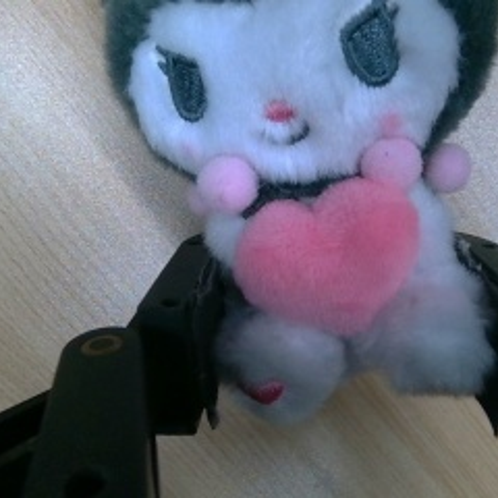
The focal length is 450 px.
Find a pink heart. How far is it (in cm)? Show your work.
Position in the image: (328, 256)
Edges: (325, 194), (325, 328)
Span in pixels = 328 - 194 = 134 px
Physical span ≈ 2.3 cm
Distance = focal length × physical span / span in pixels = 450 × 2.3 / 134 = 7.7 cm
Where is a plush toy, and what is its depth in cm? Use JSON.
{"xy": [316, 198], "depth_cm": 7.7}
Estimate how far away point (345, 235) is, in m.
0.072
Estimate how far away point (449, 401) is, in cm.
13.1
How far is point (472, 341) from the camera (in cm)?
7.7
